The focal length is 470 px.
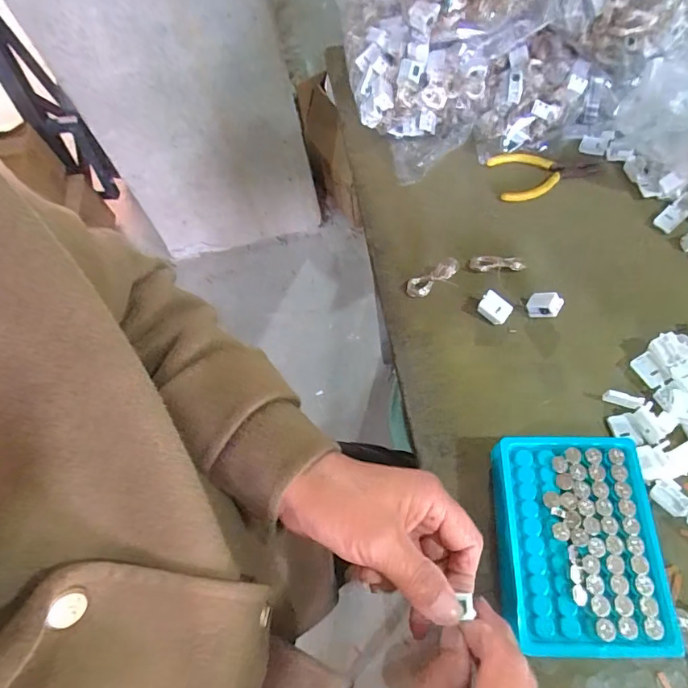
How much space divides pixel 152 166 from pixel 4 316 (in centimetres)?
105.8

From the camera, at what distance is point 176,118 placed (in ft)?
3.466

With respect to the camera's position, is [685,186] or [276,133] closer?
[685,186]

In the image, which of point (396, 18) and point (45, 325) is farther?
point (396, 18)

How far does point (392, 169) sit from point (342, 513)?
0.374 meters

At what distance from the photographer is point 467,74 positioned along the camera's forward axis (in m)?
0.459

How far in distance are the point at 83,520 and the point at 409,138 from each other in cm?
45.0

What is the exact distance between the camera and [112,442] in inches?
8.70

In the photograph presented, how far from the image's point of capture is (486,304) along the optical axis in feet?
1.284

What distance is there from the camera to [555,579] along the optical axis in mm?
271

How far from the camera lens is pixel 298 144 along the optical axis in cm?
117.6

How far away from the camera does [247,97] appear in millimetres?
1055

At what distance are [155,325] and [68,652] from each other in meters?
0.178

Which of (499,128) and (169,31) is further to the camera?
(169,31)

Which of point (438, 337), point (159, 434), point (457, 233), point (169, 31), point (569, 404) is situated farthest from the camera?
point (169, 31)

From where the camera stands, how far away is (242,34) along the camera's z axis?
3.095ft

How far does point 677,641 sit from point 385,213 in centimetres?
41.6

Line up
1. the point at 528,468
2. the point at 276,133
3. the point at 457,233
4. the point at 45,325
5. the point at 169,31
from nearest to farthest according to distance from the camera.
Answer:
the point at 45,325 < the point at 528,468 < the point at 457,233 < the point at 169,31 < the point at 276,133

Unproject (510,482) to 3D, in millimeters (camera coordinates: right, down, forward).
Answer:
(117, 96, 307)

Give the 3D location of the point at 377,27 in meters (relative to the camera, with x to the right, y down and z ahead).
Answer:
(0.038, -0.313, 0.478)

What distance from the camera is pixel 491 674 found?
0.656ft

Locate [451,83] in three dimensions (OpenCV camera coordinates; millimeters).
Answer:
(112, -260, 471)

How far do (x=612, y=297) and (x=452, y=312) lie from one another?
0.150 m
